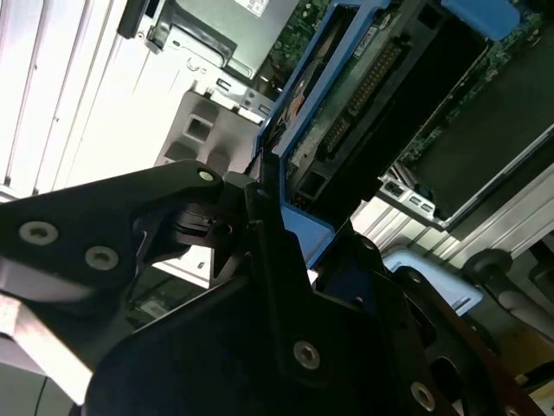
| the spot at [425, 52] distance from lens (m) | 0.105 |
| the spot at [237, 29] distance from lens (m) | 0.259 |
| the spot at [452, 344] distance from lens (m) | 0.101 |
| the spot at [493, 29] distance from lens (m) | 0.097 |
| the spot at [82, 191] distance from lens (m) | 0.083 |
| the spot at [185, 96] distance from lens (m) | 0.436 |
